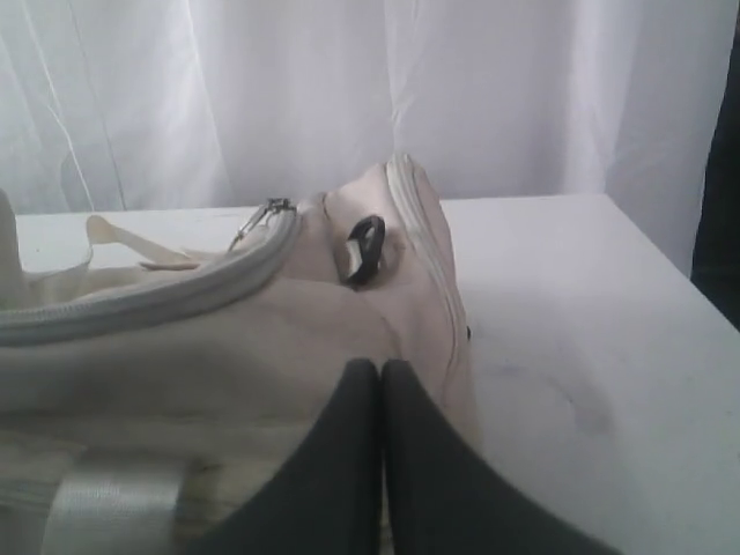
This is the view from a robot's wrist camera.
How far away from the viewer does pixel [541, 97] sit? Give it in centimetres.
roughly 75.1 centimetres
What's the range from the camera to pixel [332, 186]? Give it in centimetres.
roughly 81.0 centimetres
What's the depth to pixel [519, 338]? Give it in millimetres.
roughly 466 millimetres
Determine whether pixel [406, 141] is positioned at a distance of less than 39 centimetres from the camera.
no
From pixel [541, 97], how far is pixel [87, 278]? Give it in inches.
roughly 22.8 inches
